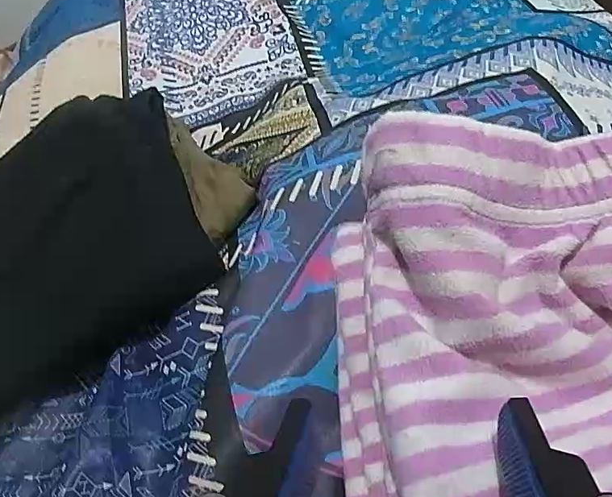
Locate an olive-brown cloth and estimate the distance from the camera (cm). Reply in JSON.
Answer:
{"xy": [214, 180], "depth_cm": 27.3}

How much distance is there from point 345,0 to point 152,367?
39.3 cm

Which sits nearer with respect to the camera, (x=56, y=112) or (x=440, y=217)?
(x=440, y=217)

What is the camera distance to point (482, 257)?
0.441ft

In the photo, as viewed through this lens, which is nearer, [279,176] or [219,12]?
[279,176]

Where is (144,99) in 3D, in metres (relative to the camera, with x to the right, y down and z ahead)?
(-0.125, -0.112, 0.351)

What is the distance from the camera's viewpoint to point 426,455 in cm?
11.2

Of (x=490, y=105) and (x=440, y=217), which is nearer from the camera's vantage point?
(x=440, y=217)

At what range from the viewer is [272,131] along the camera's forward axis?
32.9 cm

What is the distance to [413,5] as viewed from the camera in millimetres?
420

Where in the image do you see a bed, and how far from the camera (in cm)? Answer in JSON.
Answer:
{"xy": [430, 10], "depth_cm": 40.8}

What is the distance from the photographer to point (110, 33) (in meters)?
0.467

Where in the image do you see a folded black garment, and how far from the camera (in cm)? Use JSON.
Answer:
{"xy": [35, 269], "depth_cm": 24.9}

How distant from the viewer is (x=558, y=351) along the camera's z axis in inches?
5.12

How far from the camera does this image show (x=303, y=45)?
0.432m

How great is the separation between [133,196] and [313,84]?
179mm

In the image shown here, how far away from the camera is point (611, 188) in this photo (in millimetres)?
142

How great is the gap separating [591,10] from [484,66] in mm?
244

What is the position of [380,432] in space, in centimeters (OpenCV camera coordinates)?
(1.9, 5.0, 12.7)

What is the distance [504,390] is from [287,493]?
0.071 meters
